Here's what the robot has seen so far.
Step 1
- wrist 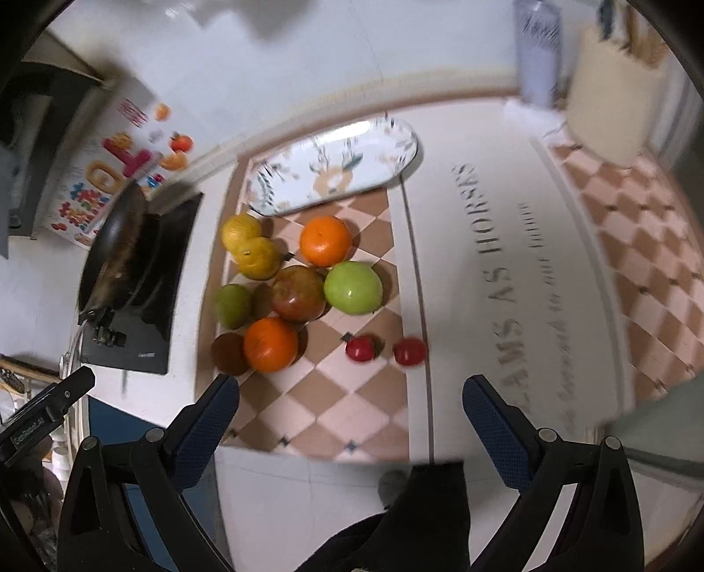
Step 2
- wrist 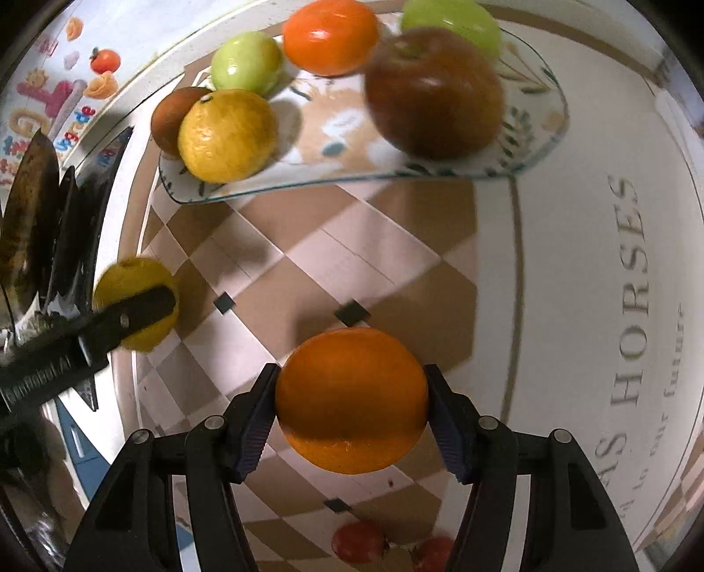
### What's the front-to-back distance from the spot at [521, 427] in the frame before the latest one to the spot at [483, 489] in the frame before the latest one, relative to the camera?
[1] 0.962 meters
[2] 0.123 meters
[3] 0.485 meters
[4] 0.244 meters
2

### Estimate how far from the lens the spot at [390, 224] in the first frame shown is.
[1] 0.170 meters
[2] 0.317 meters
2

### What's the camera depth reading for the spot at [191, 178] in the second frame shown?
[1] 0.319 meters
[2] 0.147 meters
2

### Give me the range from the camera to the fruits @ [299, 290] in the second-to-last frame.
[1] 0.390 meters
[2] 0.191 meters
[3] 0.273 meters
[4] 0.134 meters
3

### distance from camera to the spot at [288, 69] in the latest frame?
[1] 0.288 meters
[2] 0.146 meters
2

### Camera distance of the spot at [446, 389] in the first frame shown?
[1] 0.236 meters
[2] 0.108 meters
1

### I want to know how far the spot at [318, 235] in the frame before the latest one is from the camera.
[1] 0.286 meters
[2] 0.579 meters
1

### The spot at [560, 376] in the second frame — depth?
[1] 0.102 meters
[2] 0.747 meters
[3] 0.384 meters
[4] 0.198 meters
1

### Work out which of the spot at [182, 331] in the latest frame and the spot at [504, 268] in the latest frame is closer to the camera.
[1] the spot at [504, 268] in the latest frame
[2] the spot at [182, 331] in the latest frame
1

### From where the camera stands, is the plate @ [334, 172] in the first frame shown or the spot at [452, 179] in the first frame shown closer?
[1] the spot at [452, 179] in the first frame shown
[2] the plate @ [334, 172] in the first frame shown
1

